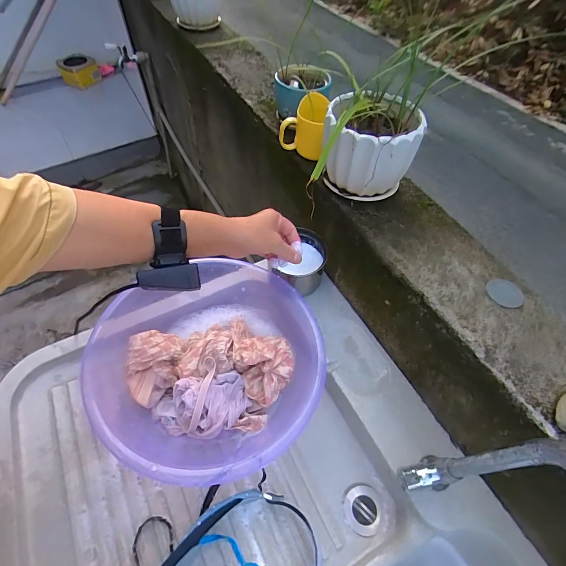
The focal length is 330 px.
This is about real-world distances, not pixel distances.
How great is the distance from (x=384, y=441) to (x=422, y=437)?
0.05 m

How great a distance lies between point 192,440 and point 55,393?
0.742 ft

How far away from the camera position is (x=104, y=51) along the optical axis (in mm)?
1658

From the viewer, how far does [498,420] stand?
37.2 cm

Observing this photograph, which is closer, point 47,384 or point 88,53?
point 47,384

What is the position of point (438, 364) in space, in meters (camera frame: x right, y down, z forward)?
(0.205, 0.108, 0.431)

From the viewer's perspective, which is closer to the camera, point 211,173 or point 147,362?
point 147,362

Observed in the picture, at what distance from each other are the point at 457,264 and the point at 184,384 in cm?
40.6

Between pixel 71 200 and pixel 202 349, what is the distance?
0.852 ft

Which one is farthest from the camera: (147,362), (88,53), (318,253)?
(88,53)

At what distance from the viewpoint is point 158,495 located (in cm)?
43.8

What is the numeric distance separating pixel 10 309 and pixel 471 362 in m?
1.71

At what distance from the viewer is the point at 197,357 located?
47.8cm

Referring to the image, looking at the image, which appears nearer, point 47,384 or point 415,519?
point 415,519

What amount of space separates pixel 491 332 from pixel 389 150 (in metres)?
0.25

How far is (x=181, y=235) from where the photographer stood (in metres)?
0.38

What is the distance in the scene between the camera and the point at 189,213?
1.274ft

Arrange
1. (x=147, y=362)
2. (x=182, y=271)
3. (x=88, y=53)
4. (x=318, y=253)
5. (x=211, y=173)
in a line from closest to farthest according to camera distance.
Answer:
(x=182, y=271) → (x=147, y=362) → (x=318, y=253) → (x=211, y=173) → (x=88, y=53)

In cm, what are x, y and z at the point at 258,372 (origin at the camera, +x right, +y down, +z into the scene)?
(-3.6, 13.2, 48.2)

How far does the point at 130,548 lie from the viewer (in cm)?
40.3

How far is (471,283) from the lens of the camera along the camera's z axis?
42.5 cm

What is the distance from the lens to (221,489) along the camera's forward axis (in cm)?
44.6

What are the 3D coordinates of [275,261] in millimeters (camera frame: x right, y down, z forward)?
(-11, -32, 482)
